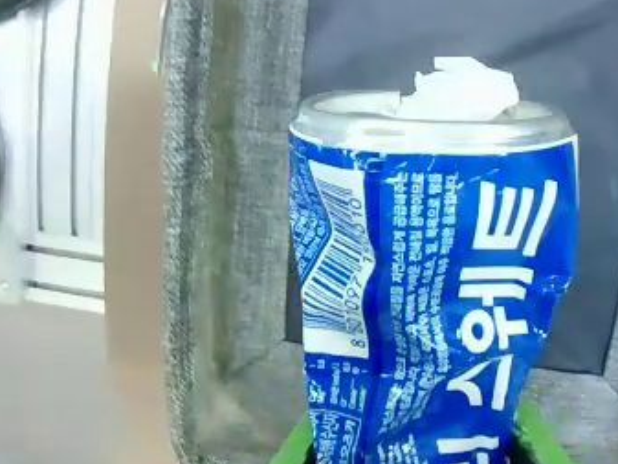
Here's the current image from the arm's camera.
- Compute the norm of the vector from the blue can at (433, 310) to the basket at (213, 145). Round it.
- 17 cm.
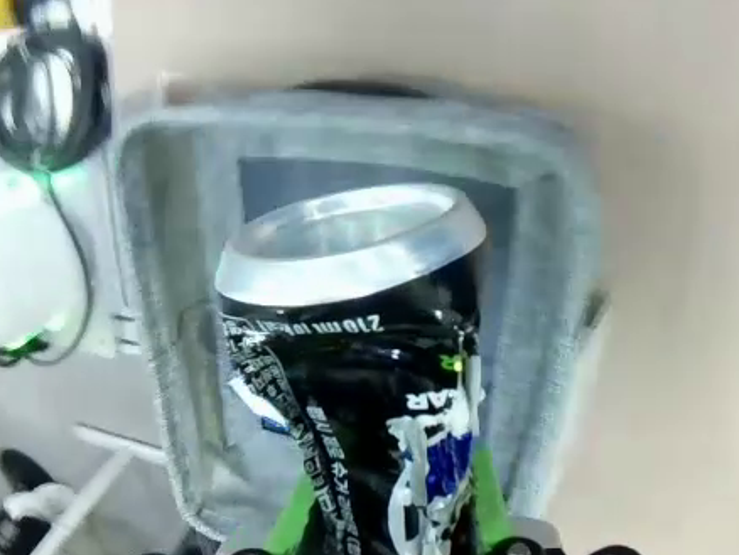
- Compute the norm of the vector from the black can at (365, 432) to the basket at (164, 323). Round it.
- 25 cm.
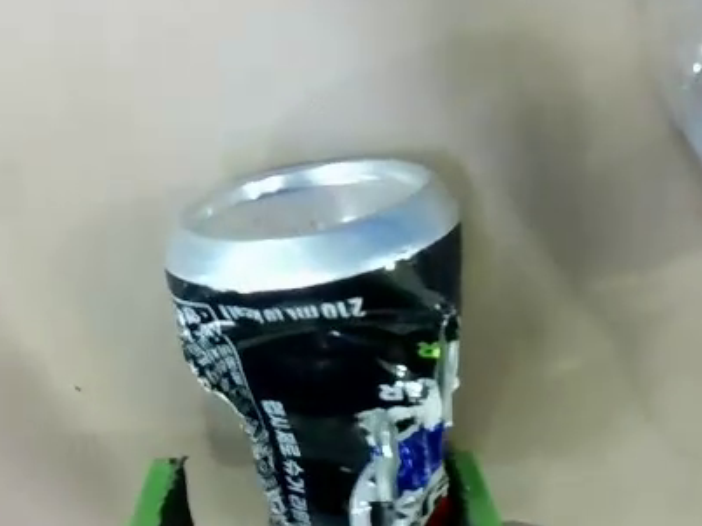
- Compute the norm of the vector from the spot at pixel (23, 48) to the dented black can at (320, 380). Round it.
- 10 cm.
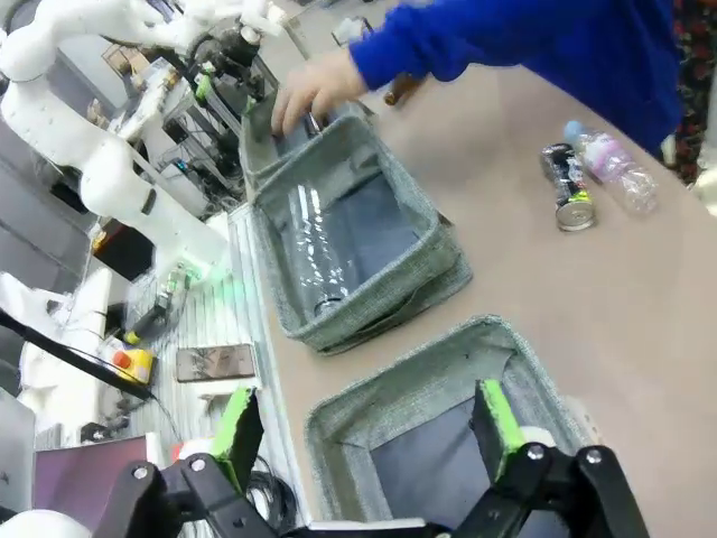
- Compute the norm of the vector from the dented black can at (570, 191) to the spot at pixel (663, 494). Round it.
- 35 cm.
